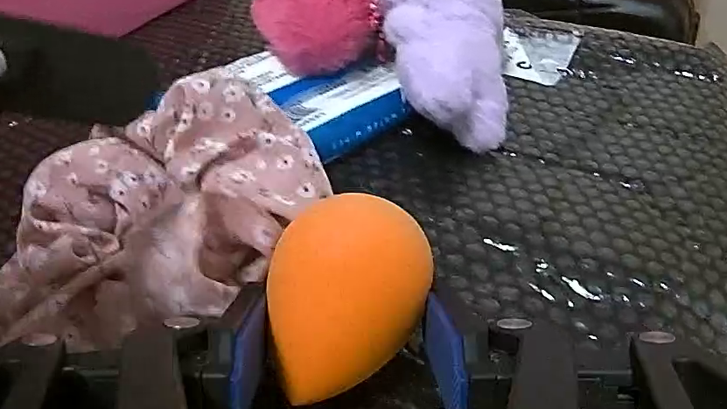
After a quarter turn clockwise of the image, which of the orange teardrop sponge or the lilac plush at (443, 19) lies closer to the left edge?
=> the orange teardrop sponge
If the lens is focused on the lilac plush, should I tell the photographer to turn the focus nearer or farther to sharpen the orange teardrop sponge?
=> nearer
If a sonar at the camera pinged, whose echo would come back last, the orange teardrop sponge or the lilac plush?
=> the lilac plush
